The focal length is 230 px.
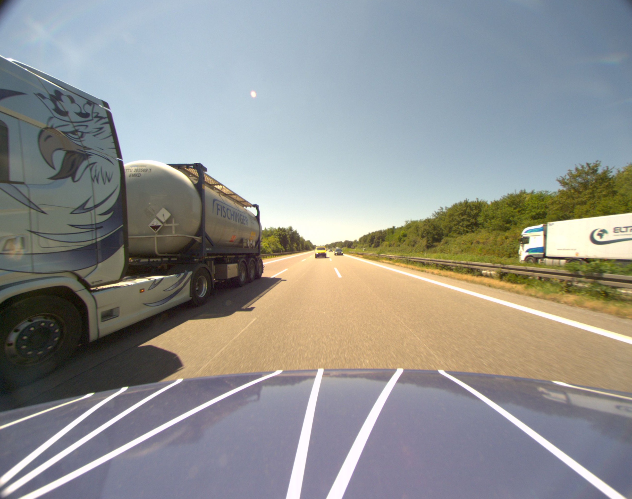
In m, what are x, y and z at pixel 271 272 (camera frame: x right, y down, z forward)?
(-3.18, 1.66, 17.05)

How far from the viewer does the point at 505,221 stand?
4277 cm

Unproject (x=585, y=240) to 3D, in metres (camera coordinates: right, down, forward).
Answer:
(19.53, -0.64, 16.53)

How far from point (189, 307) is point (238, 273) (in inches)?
124

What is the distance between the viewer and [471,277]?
11.3 m

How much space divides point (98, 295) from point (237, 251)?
679 centimetres

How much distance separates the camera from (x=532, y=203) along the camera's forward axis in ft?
138

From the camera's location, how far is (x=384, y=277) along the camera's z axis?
12620 millimetres

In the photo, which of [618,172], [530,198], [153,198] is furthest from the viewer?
[530,198]

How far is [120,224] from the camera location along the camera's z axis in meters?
4.09

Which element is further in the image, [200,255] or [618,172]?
[618,172]

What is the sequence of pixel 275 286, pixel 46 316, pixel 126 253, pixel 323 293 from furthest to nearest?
1. pixel 275 286
2. pixel 323 293
3. pixel 126 253
4. pixel 46 316

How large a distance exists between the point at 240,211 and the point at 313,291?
190 inches

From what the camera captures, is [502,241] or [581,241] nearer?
[581,241]

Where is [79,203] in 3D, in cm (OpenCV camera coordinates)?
(-336, -65, 343)

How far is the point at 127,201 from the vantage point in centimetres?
421

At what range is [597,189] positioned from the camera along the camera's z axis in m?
31.6

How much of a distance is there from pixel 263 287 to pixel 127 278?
6.23 m

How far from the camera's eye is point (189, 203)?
6256 mm

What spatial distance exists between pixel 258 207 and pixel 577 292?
12565 millimetres

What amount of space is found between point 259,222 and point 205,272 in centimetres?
590

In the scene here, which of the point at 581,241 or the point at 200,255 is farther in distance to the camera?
the point at 581,241

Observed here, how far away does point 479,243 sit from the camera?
46.5 metres
